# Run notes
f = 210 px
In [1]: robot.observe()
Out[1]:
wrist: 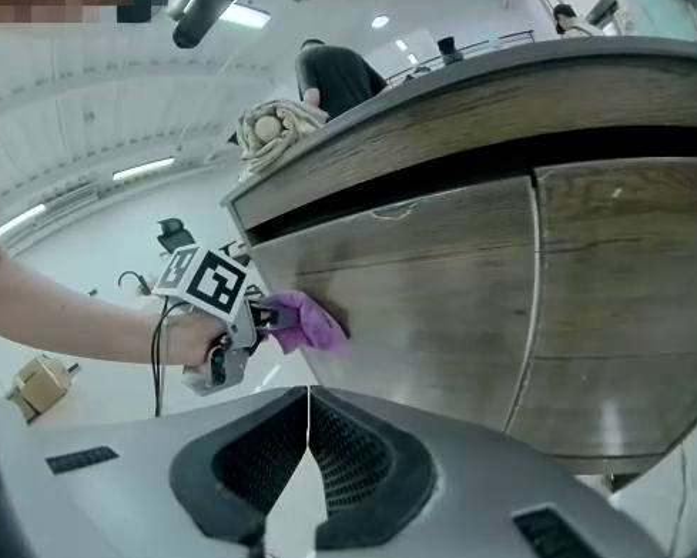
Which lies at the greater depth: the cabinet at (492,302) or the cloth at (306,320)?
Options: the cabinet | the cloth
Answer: the cloth
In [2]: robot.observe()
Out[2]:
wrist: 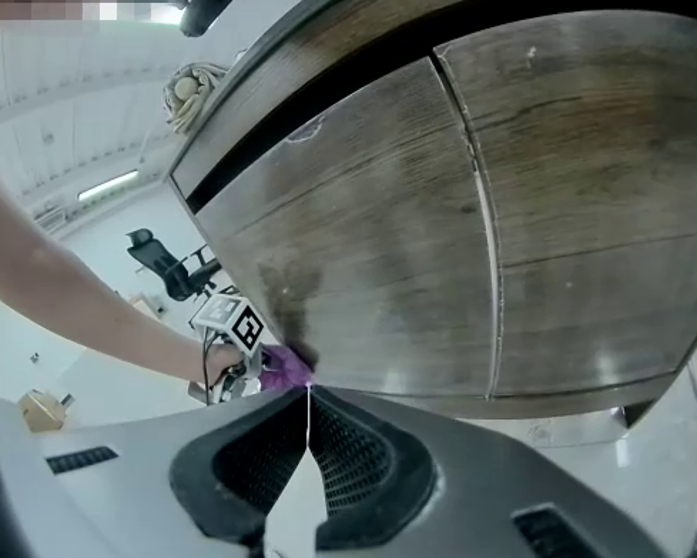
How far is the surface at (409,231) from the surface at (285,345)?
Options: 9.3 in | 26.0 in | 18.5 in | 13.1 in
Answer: 13.1 in
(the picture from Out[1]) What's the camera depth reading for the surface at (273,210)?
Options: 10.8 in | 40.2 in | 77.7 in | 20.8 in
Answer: 10.8 in
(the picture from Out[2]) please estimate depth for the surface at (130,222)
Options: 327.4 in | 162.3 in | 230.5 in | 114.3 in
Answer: 114.3 in
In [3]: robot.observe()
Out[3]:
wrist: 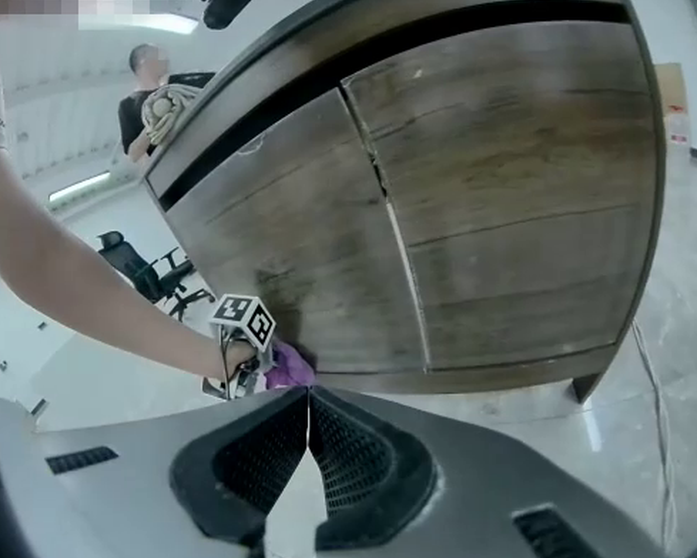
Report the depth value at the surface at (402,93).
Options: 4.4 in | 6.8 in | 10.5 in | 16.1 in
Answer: 6.8 in
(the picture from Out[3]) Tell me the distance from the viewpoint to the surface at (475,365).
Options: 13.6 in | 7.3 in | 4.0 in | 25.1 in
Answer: 13.6 in
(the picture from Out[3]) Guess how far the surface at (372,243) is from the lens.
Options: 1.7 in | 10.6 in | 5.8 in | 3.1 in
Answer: 10.6 in
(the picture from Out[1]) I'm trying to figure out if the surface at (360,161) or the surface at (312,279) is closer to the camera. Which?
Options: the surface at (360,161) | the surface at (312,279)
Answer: the surface at (360,161)
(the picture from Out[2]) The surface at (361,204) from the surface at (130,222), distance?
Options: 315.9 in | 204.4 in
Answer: 204.4 in
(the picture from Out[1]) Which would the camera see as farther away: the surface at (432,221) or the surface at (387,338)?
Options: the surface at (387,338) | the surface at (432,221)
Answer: the surface at (387,338)
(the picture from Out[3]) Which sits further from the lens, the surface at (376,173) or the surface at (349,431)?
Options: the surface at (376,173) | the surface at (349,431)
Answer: the surface at (376,173)
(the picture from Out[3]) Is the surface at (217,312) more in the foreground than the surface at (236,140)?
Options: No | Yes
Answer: No
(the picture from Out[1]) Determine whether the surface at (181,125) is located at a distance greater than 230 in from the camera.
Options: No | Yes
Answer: No
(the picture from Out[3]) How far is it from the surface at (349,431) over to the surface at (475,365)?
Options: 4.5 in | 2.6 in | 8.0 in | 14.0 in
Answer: 14.0 in
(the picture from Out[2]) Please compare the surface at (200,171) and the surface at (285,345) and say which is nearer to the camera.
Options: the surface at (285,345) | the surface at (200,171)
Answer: the surface at (200,171)
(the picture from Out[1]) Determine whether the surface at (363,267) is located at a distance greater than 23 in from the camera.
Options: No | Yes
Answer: No
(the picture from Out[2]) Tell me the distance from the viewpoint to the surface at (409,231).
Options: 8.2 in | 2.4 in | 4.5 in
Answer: 8.2 in
